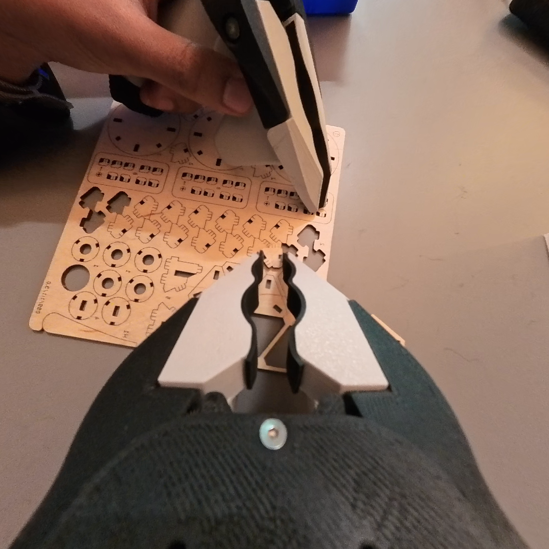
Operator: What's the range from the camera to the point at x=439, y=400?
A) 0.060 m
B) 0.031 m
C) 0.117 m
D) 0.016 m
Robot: A
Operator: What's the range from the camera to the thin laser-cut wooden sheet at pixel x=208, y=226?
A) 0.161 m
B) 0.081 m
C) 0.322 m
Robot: A
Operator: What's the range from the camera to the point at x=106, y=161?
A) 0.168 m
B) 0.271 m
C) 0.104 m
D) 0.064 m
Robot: A
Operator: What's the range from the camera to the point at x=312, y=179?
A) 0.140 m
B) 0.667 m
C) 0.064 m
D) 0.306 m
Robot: A
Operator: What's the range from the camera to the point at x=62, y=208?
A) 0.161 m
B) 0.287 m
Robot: A
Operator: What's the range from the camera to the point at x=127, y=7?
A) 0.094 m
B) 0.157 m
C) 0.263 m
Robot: A
